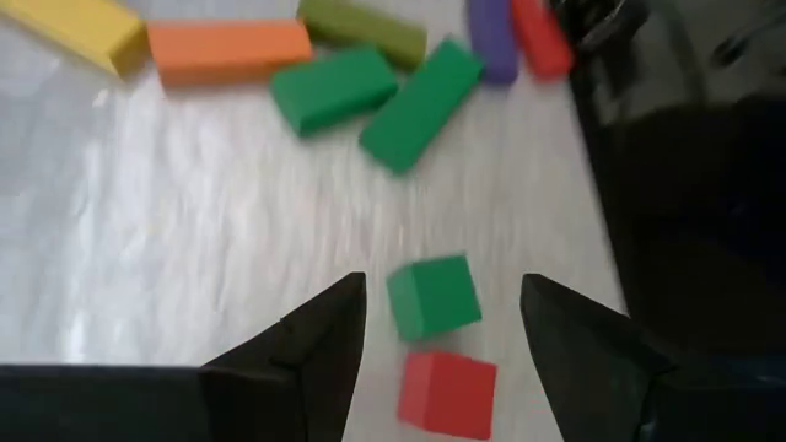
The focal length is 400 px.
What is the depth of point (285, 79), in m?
0.19
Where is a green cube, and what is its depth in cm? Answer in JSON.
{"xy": [432, 295], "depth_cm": 16.6}
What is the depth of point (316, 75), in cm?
19.8
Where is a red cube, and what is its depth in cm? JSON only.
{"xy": [448, 392], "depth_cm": 15.4}
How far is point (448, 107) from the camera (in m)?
0.22
